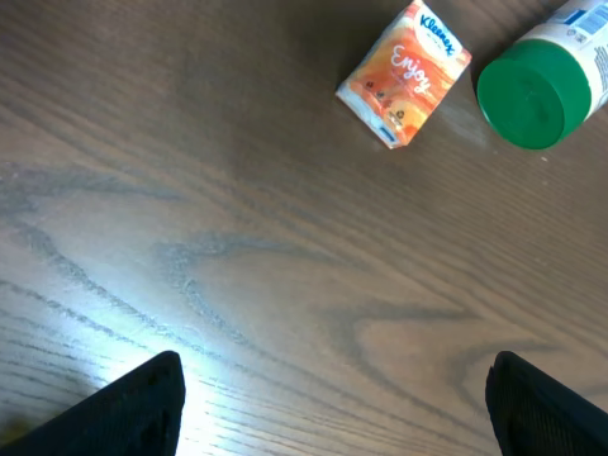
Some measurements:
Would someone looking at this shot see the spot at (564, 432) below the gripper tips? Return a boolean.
True.

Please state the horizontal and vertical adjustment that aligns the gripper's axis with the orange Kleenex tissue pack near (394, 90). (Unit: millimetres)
Shift 35 mm to the right and 40 mm up.

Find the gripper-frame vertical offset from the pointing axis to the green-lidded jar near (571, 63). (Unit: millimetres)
The TCP, moving up or down in the gripper's own frame to center on the green-lidded jar near (571, 63), needs to go 55 mm up.

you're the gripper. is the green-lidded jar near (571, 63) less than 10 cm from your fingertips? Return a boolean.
False

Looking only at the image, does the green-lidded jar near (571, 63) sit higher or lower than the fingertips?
In the image, the green-lidded jar near (571, 63) appears higher than the fingertips.

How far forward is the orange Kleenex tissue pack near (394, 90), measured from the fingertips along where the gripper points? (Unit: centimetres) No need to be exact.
18 cm forward.

